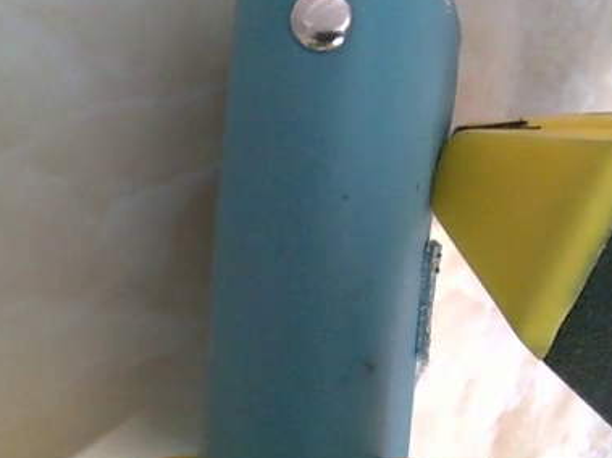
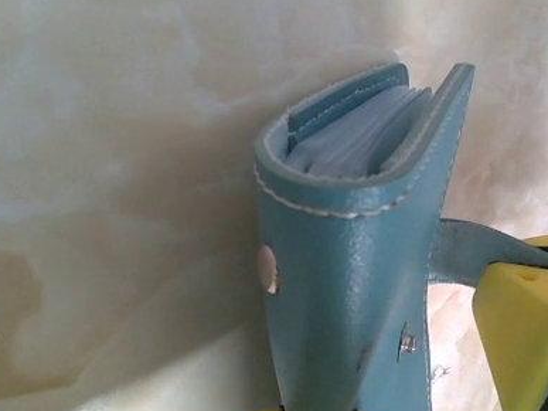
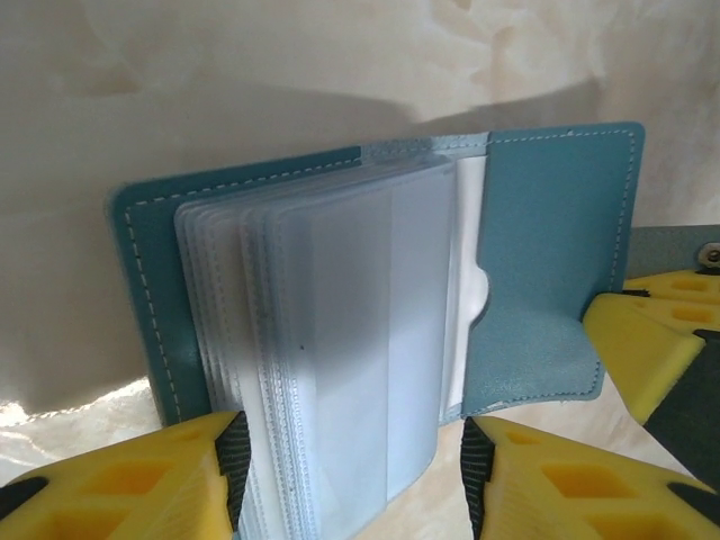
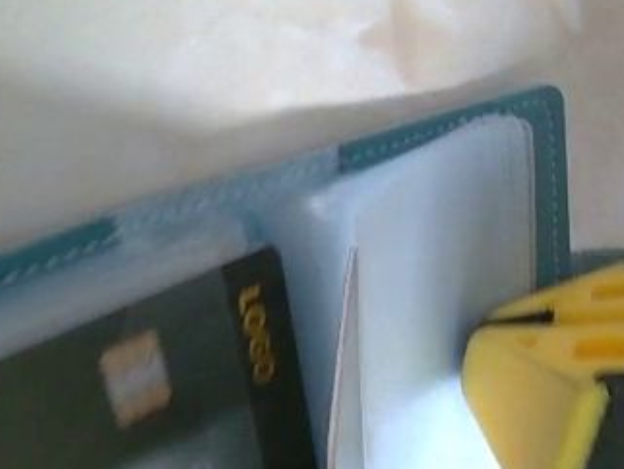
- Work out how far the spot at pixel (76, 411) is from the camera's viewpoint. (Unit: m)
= 0.098
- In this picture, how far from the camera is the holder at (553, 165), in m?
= 0.165
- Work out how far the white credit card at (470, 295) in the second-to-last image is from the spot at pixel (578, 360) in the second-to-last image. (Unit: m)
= 0.059
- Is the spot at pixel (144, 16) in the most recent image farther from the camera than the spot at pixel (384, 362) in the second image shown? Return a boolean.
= true
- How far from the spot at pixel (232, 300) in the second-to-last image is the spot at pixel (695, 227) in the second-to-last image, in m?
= 0.166
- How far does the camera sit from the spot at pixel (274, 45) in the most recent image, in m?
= 0.126
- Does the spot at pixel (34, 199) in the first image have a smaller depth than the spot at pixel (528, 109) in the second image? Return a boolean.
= true
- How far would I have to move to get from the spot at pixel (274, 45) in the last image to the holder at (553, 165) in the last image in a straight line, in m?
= 0.071
